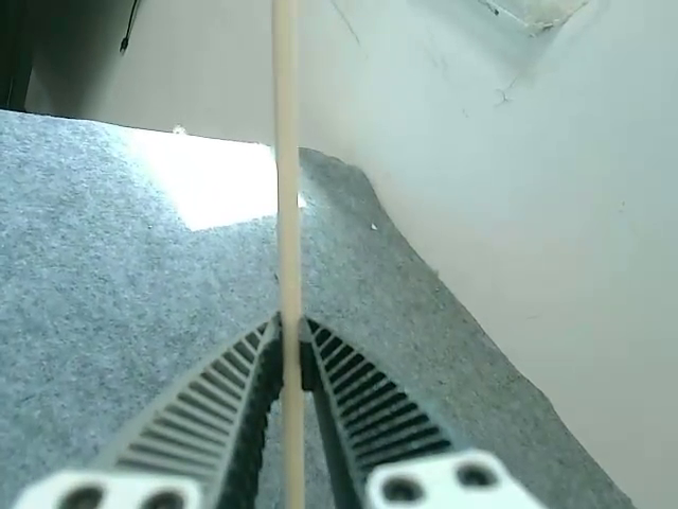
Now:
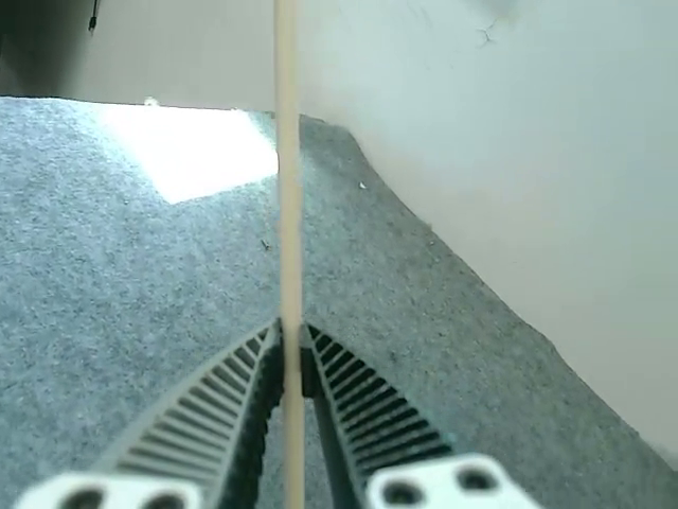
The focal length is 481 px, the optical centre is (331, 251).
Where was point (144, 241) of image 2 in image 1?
[164, 266]
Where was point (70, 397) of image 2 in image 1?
[84, 414]
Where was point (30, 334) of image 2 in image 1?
[51, 349]
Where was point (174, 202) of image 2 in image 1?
[194, 229]
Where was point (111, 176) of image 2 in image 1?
[138, 200]
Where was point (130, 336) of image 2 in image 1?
[145, 359]
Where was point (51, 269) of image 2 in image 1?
[75, 287]
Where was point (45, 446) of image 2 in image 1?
[56, 461]
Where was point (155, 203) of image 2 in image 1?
[177, 229]
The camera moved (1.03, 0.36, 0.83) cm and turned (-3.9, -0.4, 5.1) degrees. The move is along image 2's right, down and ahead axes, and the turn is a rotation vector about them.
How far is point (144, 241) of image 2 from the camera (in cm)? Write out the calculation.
In image 1: (164, 266)
Lens distortion: small
Without the rotation = (164, 266) rotated by (3.9, 0.4, -5.1) degrees = (168, 248)
Disparity in x = 168 - 144 = 24 px
Pixels from centre = 168 - 331 = -163 px
Depth = (focal length * move right - pixels from centre * move ahead) / disparity = (481 * 1.03 - (-163) * 0.83) / 24 = (495.43 - (-135.29)) / 24 = 630.72 / 24 = 26.3 cm
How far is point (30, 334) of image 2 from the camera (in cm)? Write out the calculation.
In image 1: (51, 349)
Lens distortion: small
Without the rotation = (51, 349) rotated by (3.9, 0.4, -5.1) degrees = (67, 339)
Disparity in x = 67 - 30 = 37 px
Pixels from centre = 67 - 331 = -264 px
Depth = (focal length * move right - pixels from centre * move ahead) / disparity = (481 * 1.03 - (-264) * 0.83) / 37 = (495.43 - (-219.12)) / 37 = 714.55 / 37 = 19.3 cm
